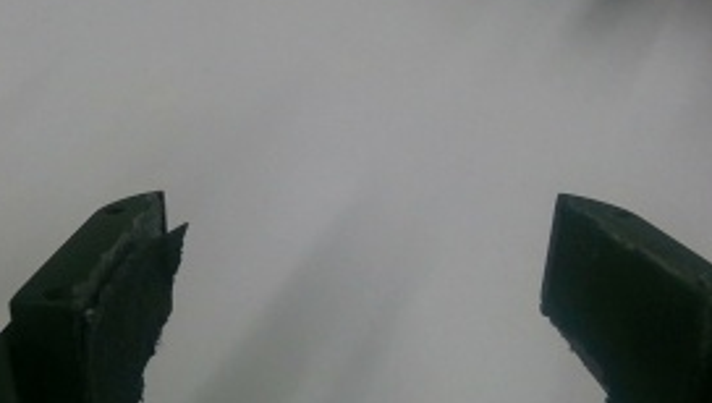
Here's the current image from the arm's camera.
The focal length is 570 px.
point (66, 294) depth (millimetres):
66
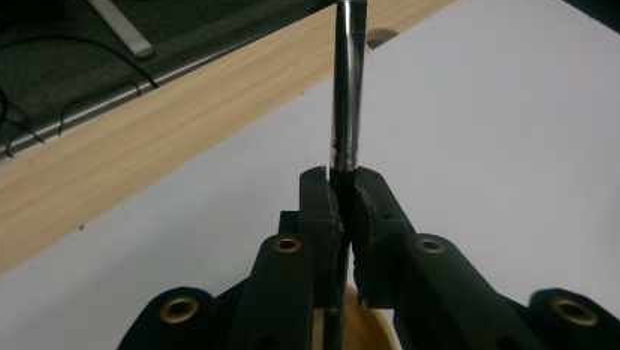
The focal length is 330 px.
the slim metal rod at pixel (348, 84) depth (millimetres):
90
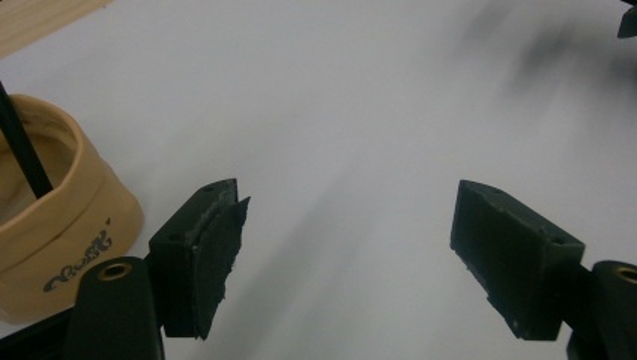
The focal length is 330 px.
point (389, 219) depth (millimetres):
223
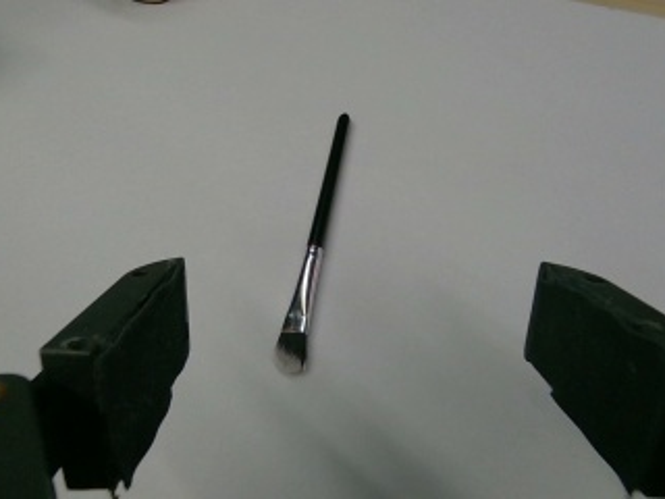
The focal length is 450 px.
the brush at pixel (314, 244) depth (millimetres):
195
